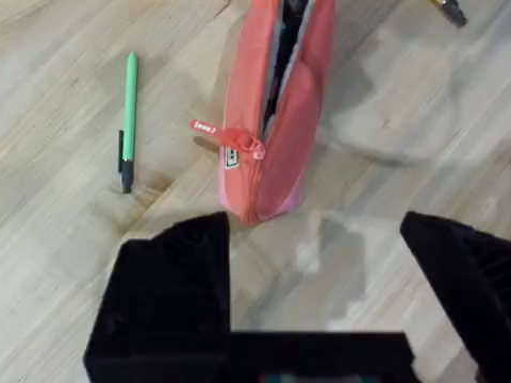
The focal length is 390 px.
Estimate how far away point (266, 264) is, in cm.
38.3
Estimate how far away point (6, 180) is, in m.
0.382
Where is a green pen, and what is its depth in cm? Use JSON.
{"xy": [128, 134], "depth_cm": 38.5}
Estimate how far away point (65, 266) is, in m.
0.374
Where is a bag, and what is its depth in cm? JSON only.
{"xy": [265, 133], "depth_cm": 31.5}
